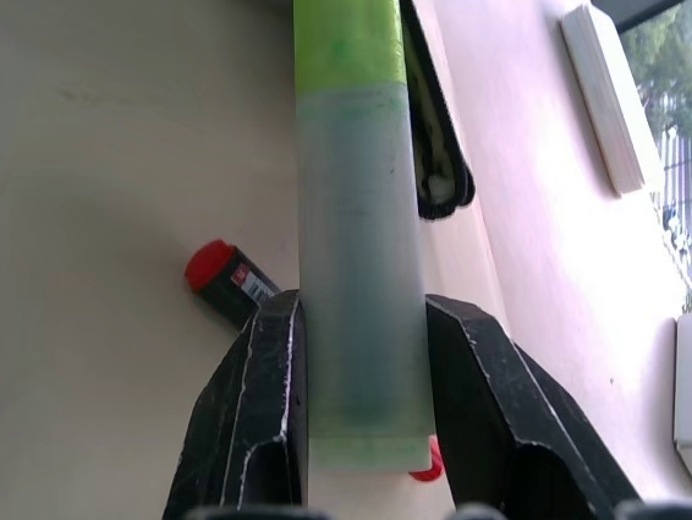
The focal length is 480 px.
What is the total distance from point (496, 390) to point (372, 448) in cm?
3.0

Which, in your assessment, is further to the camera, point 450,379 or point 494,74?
point 494,74

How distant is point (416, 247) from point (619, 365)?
303 millimetres

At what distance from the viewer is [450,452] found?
0.078 metres

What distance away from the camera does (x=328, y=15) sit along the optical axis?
0.096 meters

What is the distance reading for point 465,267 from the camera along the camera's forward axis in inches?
9.41

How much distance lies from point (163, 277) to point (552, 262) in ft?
0.821

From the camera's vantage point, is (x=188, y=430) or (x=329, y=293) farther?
(x=329, y=293)

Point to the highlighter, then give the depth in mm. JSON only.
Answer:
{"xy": [353, 204], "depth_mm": 91}

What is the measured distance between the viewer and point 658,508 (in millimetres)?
53

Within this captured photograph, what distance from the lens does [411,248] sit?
3.62 inches

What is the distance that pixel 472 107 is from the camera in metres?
0.296

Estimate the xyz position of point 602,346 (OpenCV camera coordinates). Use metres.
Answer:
(0.167, 0.057, 0.322)

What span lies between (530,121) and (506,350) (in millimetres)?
321

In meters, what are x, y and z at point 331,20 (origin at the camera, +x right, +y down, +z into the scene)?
(-0.003, -0.048, 0.096)

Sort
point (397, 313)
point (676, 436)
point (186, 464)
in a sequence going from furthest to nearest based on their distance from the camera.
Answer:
point (676, 436), point (397, 313), point (186, 464)

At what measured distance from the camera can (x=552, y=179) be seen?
349mm

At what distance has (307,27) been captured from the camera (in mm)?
98
